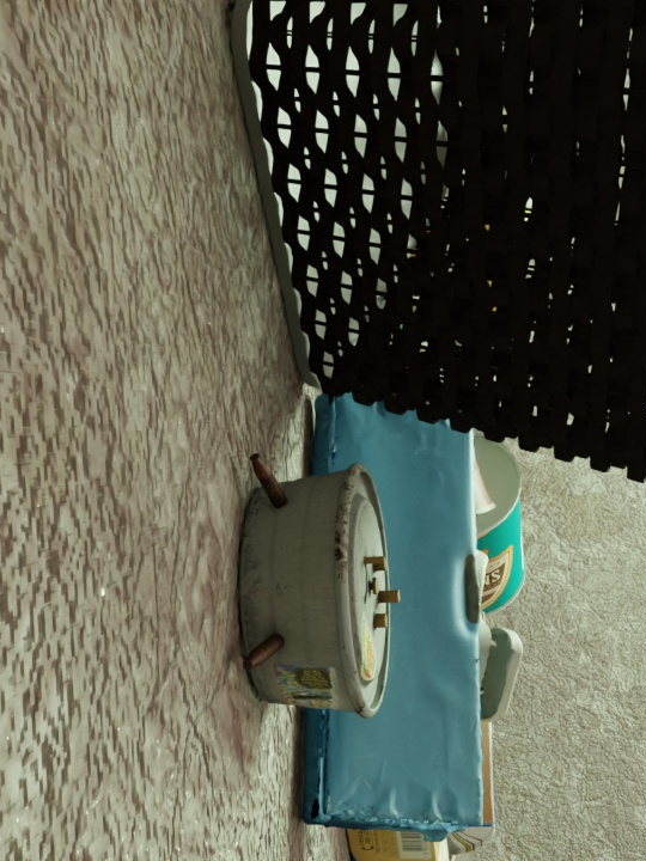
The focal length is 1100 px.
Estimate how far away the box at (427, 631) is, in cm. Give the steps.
Endpoints: (379, 402), (379, 830)
Physical size ≈ 22.2 cm
Apparent size = 830 - 402 = 428 px
Distance = focal length * physical size / apparent size = 1100 * 22.2 / 428 = 57.1 cm
